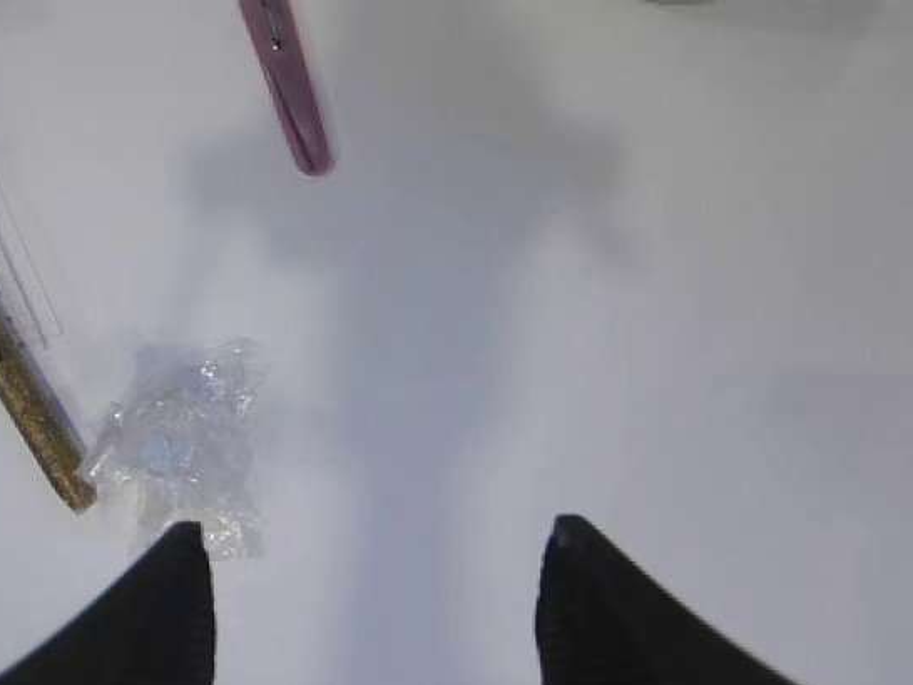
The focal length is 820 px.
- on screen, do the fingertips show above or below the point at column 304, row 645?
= Above.
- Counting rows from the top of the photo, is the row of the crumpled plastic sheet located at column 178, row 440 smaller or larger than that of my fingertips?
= Smaller.
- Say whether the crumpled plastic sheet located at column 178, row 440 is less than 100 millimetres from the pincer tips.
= No.
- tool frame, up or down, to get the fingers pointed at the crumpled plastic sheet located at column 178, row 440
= Down.
